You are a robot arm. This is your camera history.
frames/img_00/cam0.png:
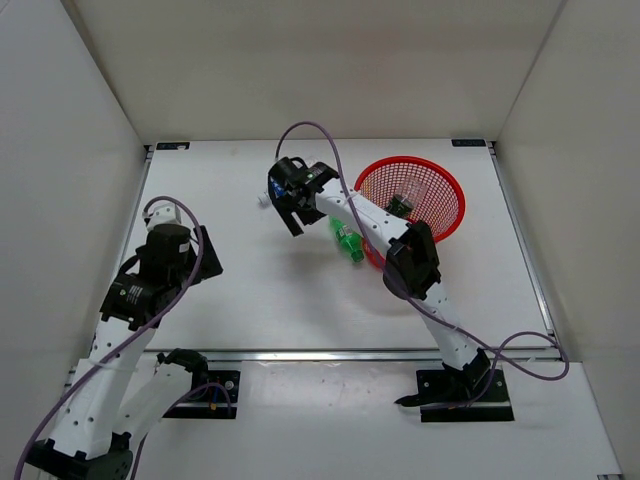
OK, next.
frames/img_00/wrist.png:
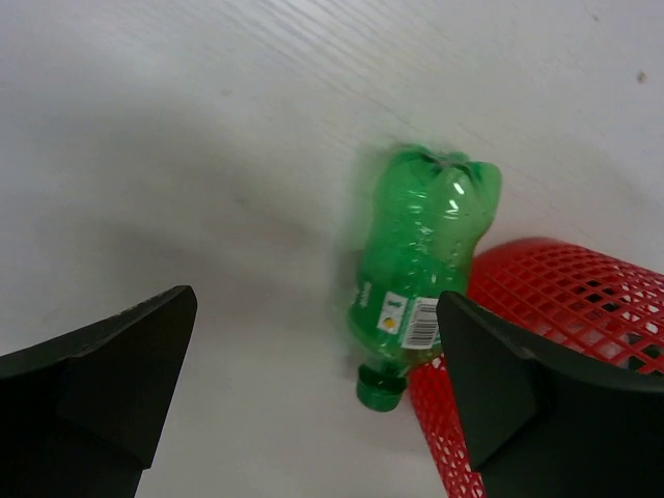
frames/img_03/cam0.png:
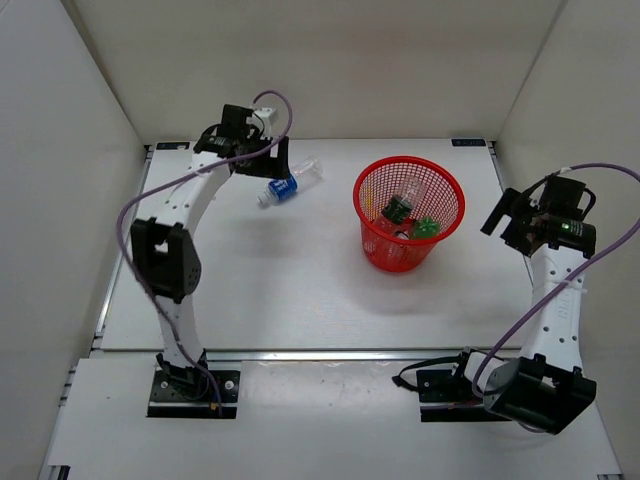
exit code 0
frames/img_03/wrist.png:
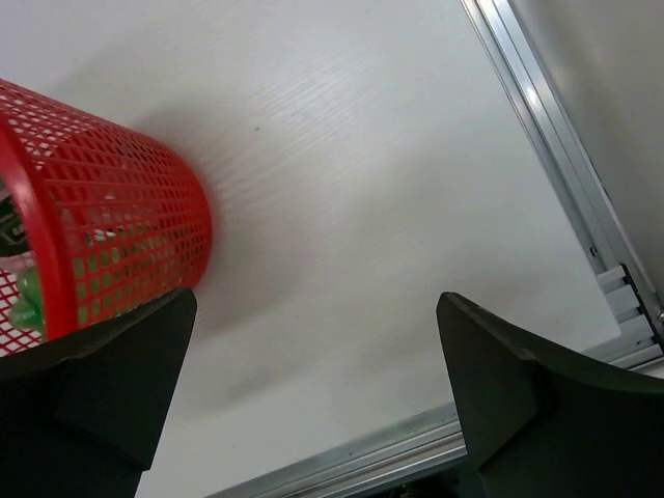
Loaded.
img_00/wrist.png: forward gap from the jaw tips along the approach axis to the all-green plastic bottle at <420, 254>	0.047 m
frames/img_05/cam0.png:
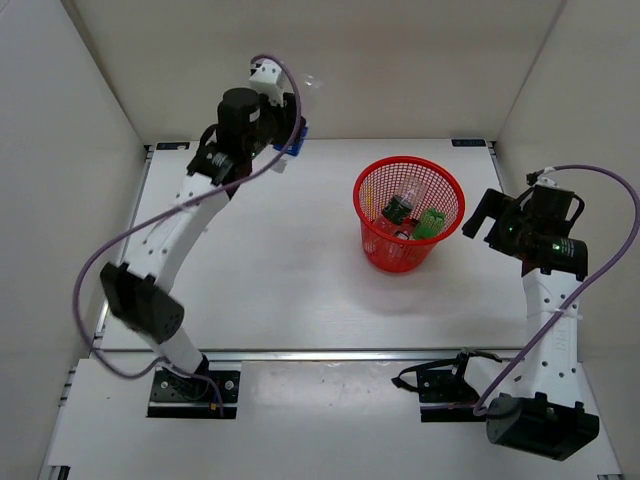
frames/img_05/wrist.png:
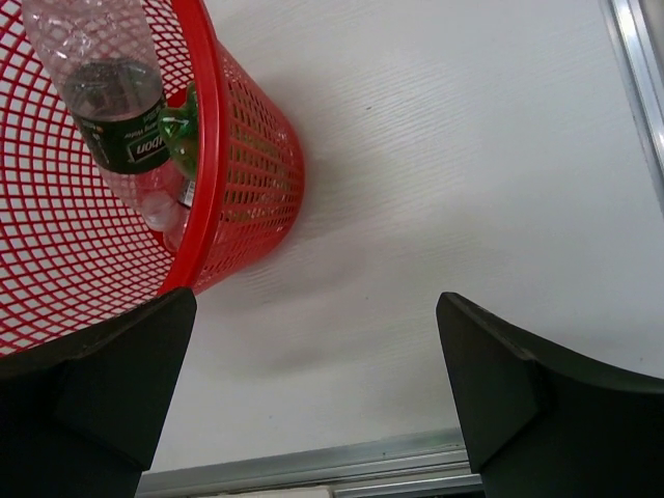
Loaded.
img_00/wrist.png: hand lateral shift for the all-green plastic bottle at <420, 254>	Right 0.050 m
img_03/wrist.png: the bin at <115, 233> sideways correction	Left 0.111 m
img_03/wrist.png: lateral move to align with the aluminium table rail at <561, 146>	Right 0.196 m
